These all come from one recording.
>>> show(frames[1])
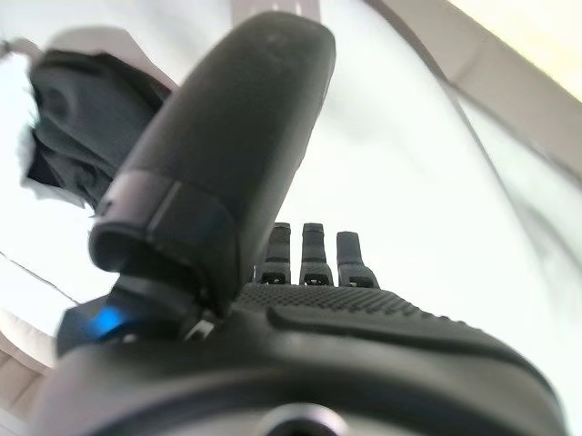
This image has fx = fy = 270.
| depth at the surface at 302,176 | 12 inches. |
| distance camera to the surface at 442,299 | 13 inches. |
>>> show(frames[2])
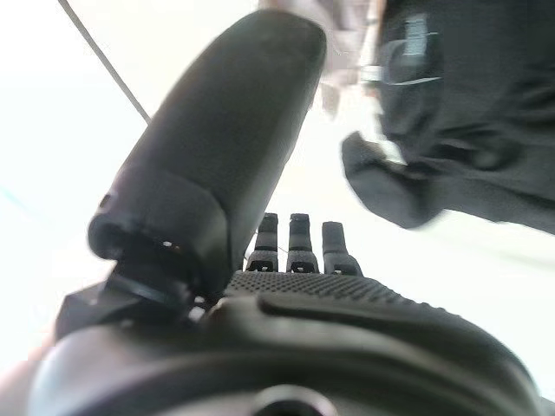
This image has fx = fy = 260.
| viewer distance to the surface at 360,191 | 14 inches. |
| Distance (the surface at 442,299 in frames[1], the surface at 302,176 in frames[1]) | 9 inches. |
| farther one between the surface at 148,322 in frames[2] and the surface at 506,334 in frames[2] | The surface at 506,334 in frames[2]. |
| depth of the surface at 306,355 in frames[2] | 2 inches. |
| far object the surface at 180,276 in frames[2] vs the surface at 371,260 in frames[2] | The surface at 371,260 in frames[2]. |
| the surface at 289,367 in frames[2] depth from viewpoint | 2 inches. |
